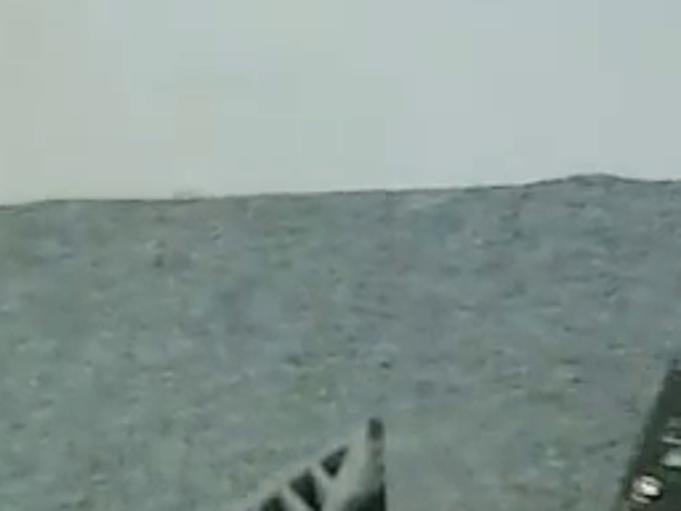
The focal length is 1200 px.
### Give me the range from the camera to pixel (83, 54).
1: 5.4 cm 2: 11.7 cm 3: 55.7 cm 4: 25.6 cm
3

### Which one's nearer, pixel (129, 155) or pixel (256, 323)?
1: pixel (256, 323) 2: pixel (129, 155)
1

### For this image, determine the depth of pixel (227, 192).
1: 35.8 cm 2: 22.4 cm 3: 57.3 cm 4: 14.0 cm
3

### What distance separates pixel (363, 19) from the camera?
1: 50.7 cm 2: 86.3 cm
1

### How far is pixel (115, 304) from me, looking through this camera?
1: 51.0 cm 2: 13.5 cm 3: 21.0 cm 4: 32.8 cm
1

